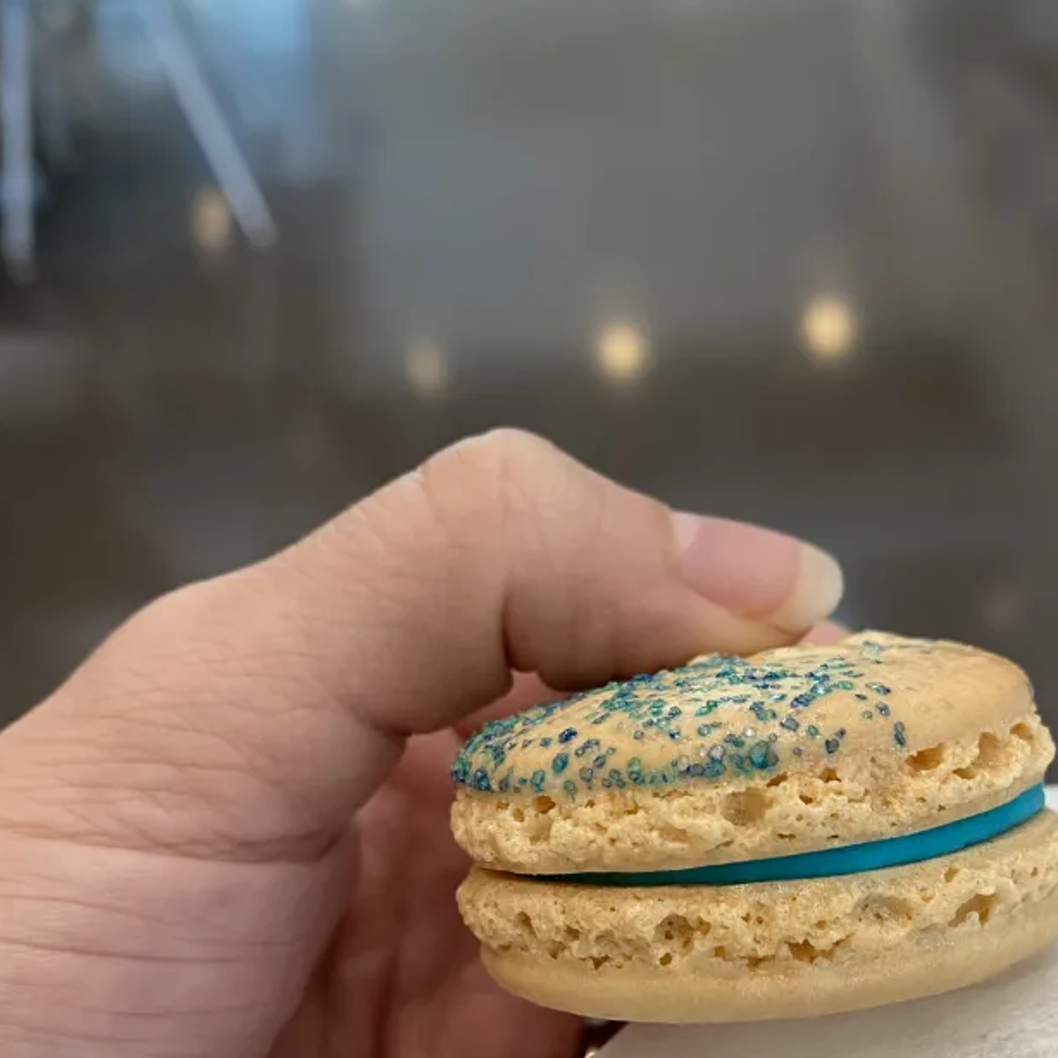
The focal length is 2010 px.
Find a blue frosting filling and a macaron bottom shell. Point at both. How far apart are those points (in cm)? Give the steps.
Blue frosting filling: at (846, 853), depth ~ 15.3 cm
Macaron bottom shell: at (776, 938), depth ~ 15.2 cm
Difference in the image plane ~ 0.8 cm
Depth difference = 15.3 - 15.2 = 0.1 cm
Distance = sqrt(difference in the image plane**2 + depth difference**2) = sqrt(0.8**2 + 0.1**2) = 0.8 cm
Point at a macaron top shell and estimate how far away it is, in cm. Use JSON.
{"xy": [748, 759], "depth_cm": 14.9}
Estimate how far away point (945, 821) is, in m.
0.15
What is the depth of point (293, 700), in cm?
19.5
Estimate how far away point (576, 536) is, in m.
0.20
